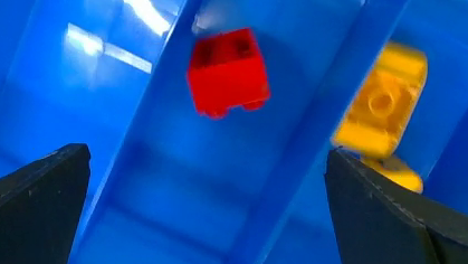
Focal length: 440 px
1. Distance from the end of the fingers to the yellow lego located at column 372, row 126, please. (in millimetres)
116 millimetres
